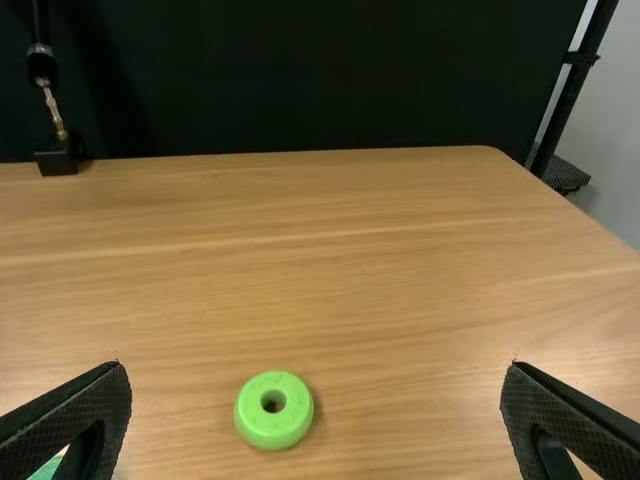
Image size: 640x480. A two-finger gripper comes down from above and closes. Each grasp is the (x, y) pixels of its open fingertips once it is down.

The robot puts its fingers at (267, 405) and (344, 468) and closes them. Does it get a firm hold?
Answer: No

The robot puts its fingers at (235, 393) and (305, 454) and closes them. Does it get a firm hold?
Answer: Yes

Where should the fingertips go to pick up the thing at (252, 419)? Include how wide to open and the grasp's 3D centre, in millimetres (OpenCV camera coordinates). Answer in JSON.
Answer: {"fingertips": [[219, 420], [328, 411]], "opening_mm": 74, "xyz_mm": [-27, 120, 267]}

